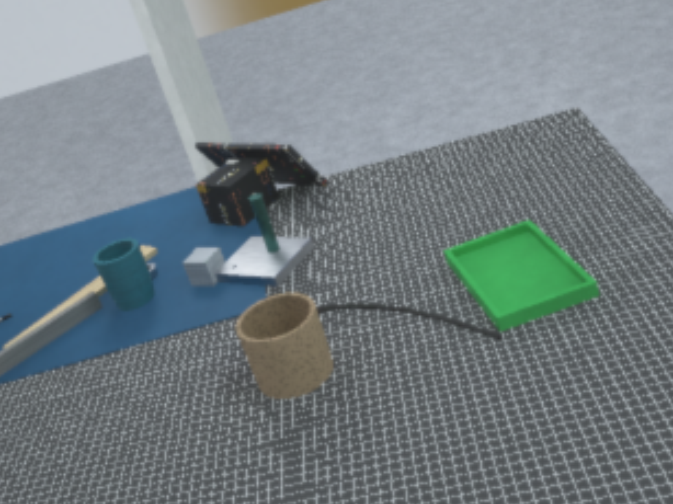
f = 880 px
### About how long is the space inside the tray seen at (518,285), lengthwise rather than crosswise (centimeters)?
11.2 cm

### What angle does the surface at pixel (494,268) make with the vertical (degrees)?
90°

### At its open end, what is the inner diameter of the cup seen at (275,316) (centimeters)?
5.7 cm

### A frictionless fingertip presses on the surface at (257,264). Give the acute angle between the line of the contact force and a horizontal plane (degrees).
89°

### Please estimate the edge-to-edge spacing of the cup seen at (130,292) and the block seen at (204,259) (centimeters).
3.7 cm

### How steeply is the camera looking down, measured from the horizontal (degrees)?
28°

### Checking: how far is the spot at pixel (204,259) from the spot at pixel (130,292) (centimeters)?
8.1 cm

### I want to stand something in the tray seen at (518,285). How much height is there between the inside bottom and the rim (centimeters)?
0.8 cm

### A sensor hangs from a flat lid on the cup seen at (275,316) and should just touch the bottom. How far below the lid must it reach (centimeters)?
4.6 cm

